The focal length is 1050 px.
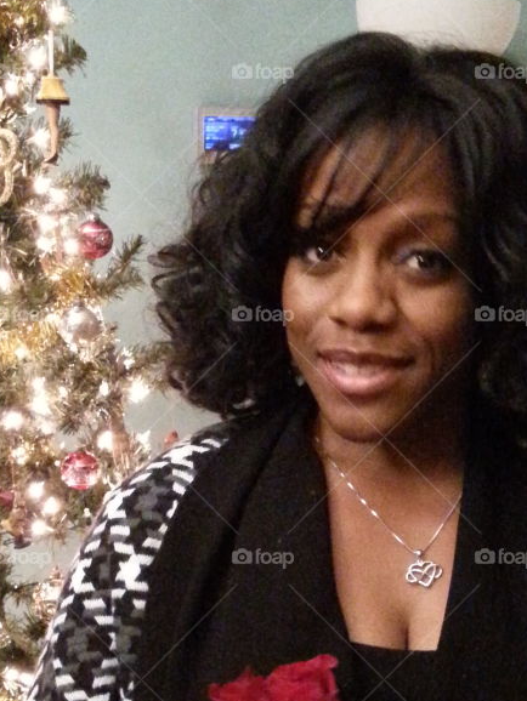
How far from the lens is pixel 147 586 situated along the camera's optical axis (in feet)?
2.50

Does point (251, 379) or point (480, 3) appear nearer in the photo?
point (251, 379)

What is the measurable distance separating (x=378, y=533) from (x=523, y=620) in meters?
0.13

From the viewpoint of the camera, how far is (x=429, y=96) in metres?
0.81

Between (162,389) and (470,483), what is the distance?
482 millimetres

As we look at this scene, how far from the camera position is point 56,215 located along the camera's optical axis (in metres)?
1.59

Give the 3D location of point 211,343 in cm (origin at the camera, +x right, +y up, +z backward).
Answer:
(-5, 0, -94)

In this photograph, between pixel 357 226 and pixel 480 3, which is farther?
pixel 480 3

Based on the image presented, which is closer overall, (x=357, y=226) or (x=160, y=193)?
(x=357, y=226)

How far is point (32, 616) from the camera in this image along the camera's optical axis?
1605mm

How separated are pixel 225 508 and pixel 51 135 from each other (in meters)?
0.93

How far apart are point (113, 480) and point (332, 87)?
982 mm

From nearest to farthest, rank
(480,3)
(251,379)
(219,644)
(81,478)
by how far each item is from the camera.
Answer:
(219,644)
(251,379)
(81,478)
(480,3)

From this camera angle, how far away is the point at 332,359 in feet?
2.54

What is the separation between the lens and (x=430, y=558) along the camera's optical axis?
825 mm

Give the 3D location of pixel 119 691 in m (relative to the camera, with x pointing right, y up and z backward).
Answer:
(-0.11, -0.25, -0.74)

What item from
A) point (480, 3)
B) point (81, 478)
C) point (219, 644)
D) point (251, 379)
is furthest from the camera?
point (480, 3)

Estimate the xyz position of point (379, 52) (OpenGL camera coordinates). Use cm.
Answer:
(9, 22, -83)

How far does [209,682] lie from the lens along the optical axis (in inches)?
29.1

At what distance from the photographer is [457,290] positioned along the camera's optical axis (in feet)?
2.54

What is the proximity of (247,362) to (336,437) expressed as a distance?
11 cm

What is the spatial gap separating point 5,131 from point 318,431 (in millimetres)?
850

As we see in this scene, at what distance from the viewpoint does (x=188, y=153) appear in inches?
92.9
